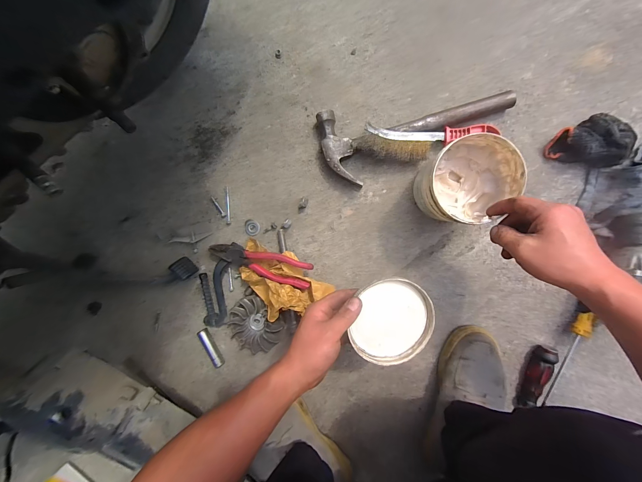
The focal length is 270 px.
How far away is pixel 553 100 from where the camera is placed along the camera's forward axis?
0.447m

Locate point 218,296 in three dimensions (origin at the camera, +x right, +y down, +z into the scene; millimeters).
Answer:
(-194, 104, 506)

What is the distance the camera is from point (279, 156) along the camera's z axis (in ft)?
1.668

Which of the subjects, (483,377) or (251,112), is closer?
(483,377)

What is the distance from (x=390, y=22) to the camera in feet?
1.533

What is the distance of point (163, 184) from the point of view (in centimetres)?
52.3

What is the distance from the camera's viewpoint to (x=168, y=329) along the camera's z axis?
1.797ft

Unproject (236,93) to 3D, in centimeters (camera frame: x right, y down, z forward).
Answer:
(-15.8, -27.5, 50.3)

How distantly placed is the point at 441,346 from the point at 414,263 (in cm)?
15.8

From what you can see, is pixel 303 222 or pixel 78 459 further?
pixel 78 459

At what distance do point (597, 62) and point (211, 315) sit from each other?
2.582ft

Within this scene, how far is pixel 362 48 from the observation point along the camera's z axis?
1.559 ft

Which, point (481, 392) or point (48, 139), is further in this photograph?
point (481, 392)

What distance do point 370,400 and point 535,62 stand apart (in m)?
0.659

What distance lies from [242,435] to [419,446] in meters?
0.382

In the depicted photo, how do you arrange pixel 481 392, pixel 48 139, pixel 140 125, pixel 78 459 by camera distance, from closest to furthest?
1. pixel 48 139
2. pixel 481 392
3. pixel 140 125
4. pixel 78 459

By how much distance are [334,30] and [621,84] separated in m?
0.475

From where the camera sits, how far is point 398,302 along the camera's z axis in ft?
1.267

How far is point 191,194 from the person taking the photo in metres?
0.525

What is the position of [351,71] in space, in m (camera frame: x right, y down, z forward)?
(0.054, -0.302, 0.482)

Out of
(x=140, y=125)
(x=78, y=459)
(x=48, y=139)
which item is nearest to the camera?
(x=48, y=139)

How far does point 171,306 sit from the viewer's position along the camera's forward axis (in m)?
0.541

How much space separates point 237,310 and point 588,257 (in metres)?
0.505
